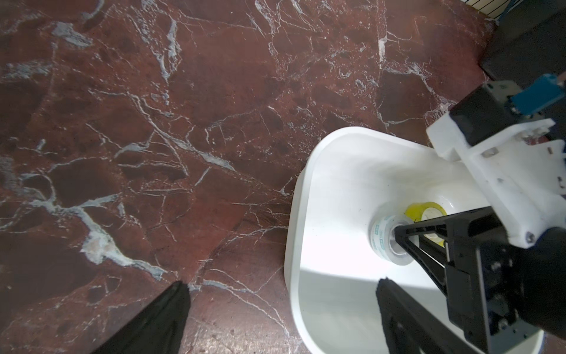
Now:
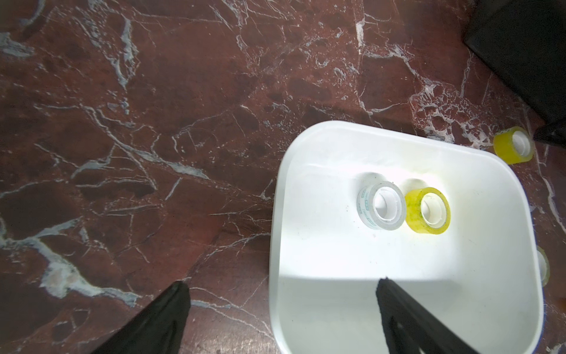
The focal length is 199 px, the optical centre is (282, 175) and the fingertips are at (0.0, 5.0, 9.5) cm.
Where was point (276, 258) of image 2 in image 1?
[298, 251]
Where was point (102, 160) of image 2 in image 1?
[142, 144]
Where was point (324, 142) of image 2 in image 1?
[345, 146]
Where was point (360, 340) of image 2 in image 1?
[365, 336]
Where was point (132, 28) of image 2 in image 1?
[177, 28]
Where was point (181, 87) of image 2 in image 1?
[216, 85]
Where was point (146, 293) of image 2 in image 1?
[171, 269]
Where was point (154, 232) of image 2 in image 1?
[182, 214]
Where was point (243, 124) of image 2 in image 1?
[268, 123]
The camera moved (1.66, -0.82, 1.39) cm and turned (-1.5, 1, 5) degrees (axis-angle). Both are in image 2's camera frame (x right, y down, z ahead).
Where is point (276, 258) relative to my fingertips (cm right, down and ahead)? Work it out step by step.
In image 1: (298, 251)
Lens distortion: small
Without the rotation = (298, 251) rotated by (1.5, -1, -5) degrees = (301, 243)
Parallax in x = 301 - 276 = 25 px
Pixels from centre = 301 - 282 = 19 px
Depth = (focal length × move right - pixels from centre × move ahead) / parallax = (199 × 1.66 - 19 × 1.39) / 25 = (330.34 - 26.41) / 25 = 303.93 / 25 = 12.2 cm
Right of the camera ≈ -0.3 cm
Down from the camera ≈ 4.8 cm
From the fingertips = (right, down, depth) - fingertips = (-0.3, 4.8, 12.2) - (0.0, 5.0, 9.5) = (-0.3, -0.2, 2.7) cm
Between the fingers? no
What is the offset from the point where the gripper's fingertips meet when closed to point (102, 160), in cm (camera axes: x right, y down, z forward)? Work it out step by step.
In image 1: (142, 144)
Lens distortion: small
Without the rotation = (142, 144) rotated by (1.5, -1, -5) degrees = (134, 151)
Parallax in x = 134 - 102 = 32 px
Pixels from centre = 134 - 282 = -148 px
Depth = (focal length × move right - pixels from centre × move ahead) / parallax = (199 × 1.66 - (-148) × 1.39) / 32 = (330.34 - (-205.72)) / 32 = 536.06 / 32 = 16.8 cm
Right of the camera = (x - centre x) × depth / focal length = (102 - 282) × 16.8 / 199 = -15.2 cm
Down from the camera = (y - centre y) × depth / focal length = (160 - 175) × 16.8 / 199 = -1.3 cm
From the fingertips = (right, down, depth) - fingertips = (-15.2, -1.3, 16.8) - (0.0, 5.0, 9.5) = (-15.2, -6.3, 7.3) cm
Between the fingers? no
